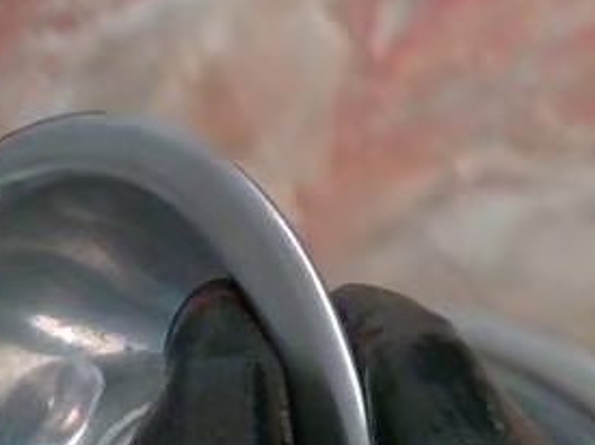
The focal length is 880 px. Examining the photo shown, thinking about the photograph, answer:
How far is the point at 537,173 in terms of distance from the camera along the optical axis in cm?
22.8

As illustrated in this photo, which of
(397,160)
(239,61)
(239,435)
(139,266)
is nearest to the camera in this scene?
(239,435)

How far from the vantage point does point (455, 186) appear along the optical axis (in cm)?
24.0

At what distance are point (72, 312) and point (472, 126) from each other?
15.0 cm

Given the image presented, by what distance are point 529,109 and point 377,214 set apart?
0.049 m

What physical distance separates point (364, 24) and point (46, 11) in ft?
0.989

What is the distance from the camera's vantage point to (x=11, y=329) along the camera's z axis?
0.136 metres

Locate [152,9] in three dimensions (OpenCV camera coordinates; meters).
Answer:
(-0.075, -0.108, 0.444)

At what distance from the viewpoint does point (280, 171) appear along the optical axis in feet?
0.953

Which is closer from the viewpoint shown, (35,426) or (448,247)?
(35,426)

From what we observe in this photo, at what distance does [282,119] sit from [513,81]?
86 millimetres

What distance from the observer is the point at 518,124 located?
0.797 feet

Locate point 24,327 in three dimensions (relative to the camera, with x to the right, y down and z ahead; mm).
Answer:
(-44, 17, 136)

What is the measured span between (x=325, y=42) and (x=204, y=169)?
24.0 cm

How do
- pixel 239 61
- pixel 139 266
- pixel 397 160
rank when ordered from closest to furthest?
pixel 139 266 → pixel 397 160 → pixel 239 61

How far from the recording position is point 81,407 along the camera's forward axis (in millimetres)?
143

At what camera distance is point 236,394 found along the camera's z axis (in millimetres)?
69

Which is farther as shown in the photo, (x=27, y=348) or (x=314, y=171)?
(x=314, y=171)

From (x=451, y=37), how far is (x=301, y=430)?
23.0 cm

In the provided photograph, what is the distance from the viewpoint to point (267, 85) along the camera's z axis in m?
0.330

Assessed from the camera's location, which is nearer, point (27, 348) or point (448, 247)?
point (27, 348)

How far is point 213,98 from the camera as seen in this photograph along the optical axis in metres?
0.348

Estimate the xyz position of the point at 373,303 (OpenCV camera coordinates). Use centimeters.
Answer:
(0.7, 0.8, 8.6)
